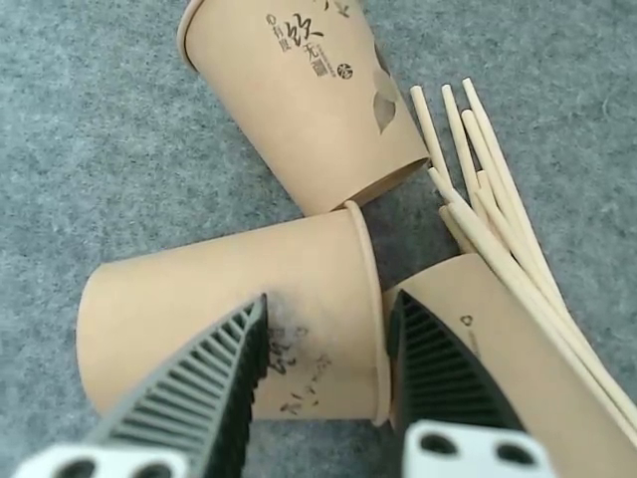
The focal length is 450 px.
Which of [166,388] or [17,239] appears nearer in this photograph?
[166,388]

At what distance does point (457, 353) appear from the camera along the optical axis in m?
0.099

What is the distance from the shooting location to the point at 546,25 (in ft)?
0.766

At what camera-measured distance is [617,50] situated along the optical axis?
0.236m

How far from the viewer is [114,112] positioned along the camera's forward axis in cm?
19.8

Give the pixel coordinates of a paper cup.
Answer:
(200, 319)

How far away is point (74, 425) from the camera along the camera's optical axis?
0.172 metres

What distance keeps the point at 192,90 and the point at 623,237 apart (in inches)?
8.26

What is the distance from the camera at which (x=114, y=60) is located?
20.3 cm

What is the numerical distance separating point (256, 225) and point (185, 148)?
0.046 metres

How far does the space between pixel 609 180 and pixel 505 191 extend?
71 mm

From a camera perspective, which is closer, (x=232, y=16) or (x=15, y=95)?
(x=232, y=16)

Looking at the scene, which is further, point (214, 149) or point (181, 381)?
point (214, 149)

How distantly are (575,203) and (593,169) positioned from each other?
22mm

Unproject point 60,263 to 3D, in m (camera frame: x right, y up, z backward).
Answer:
(-0.100, -0.010, -0.183)

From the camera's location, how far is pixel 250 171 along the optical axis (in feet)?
0.653

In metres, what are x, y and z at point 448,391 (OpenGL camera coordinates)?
(0.027, -0.030, -0.090)

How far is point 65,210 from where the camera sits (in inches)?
7.36
